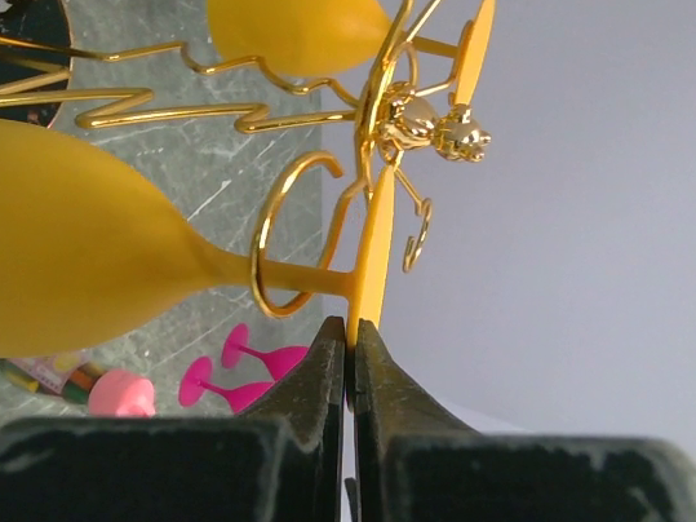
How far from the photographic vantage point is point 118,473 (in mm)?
37

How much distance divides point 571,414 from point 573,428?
0.044 metres

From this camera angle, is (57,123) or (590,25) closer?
(57,123)

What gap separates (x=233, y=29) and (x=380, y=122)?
16.2 cm

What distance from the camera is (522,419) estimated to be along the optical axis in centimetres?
110.8

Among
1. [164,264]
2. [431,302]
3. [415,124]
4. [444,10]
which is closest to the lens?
[164,264]

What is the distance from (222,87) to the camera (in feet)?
1.937

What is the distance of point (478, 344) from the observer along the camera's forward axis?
1030 millimetres

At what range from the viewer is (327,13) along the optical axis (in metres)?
0.307

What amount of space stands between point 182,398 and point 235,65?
1.718 feet

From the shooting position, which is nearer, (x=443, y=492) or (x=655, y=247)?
(x=443, y=492)

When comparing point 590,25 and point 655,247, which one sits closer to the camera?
point 590,25

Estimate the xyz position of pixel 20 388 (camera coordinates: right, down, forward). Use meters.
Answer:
(-0.286, 0.111, 0.439)

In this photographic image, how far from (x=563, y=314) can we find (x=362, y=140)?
2.633ft

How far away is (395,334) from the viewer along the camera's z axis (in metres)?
1.119

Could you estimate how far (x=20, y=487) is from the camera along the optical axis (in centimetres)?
3.6

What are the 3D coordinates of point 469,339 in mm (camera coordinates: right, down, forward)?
(250, 161, 1033)

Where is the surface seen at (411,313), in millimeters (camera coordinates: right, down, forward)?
(134, 110, 1063)

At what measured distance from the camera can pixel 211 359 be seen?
0.744m

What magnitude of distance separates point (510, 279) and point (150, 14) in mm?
696

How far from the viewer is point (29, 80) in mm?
338

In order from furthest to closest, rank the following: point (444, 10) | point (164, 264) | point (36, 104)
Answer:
point (444, 10) > point (36, 104) > point (164, 264)

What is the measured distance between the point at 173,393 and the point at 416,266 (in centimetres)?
50.5
